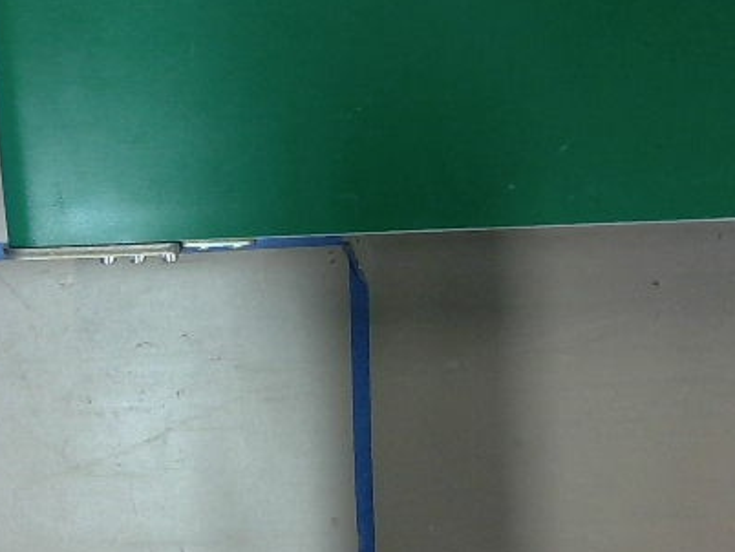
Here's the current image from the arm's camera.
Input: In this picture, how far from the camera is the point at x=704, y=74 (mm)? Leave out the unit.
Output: 389
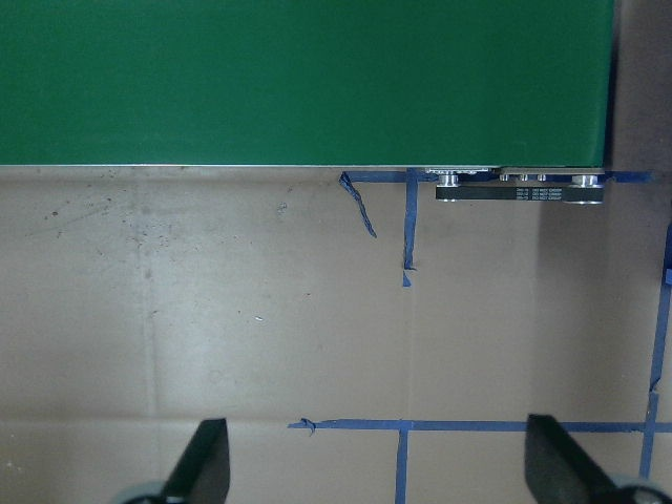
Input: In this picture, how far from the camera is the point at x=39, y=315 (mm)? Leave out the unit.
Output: 467
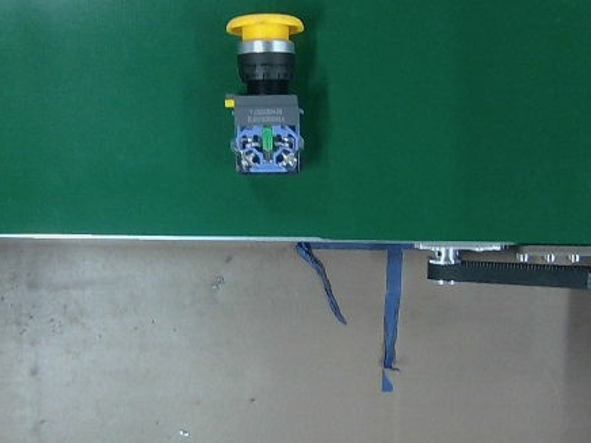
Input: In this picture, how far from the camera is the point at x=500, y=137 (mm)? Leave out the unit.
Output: 344
